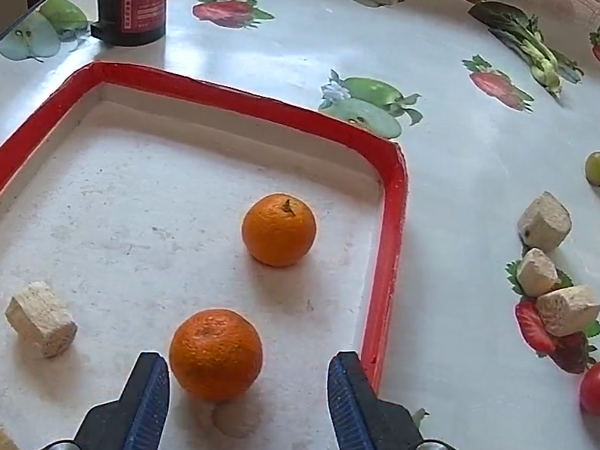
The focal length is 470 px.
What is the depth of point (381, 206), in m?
0.260
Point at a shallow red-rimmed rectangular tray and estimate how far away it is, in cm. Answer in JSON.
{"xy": [129, 125], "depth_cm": 28.1}
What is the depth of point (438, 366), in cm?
21.0
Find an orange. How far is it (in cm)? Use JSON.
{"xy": [217, 347], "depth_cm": 16.9}
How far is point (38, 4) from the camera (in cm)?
33.2
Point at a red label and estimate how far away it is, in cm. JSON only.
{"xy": [141, 12], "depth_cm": 32.5}
